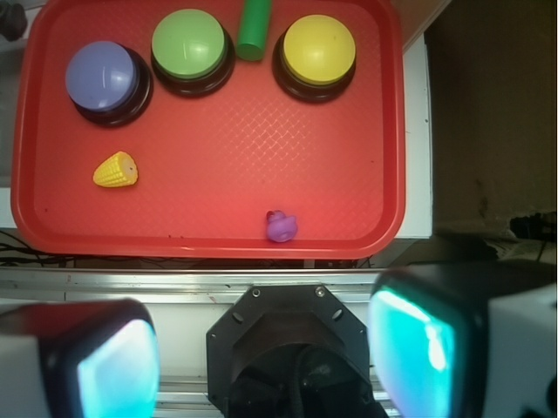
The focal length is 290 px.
what depth is the lavender-blue button @ (105, 77) at
(in millimetres) 257 millimeters
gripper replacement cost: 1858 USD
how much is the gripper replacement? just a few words 1858 USD
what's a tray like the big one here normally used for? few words carrying food or small items
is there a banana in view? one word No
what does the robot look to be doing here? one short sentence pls It looks set up to pick up or press things on a tabletop tray.
